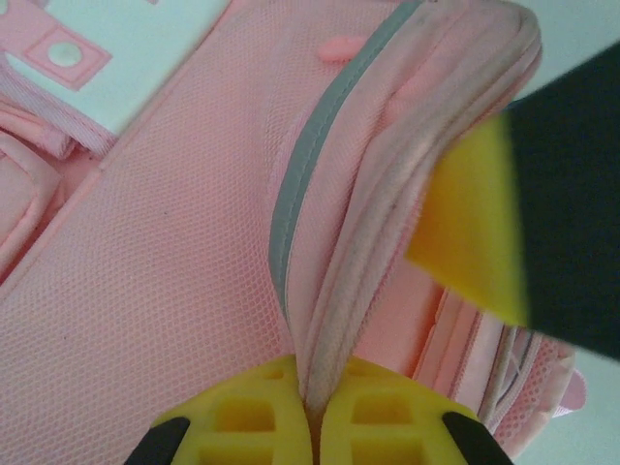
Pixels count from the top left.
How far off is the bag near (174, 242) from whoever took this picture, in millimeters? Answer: Approx. 144 mm.
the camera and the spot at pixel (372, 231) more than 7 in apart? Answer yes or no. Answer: No.
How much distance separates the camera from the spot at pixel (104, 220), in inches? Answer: Approx. 5.6 in.
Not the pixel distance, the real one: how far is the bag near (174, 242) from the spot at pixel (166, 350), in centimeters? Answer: Approx. 3.9 cm.
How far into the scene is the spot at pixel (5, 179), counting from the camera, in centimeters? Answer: Approx. 14.7 cm.
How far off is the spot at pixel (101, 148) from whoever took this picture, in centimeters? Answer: Approx. 15.9 cm.
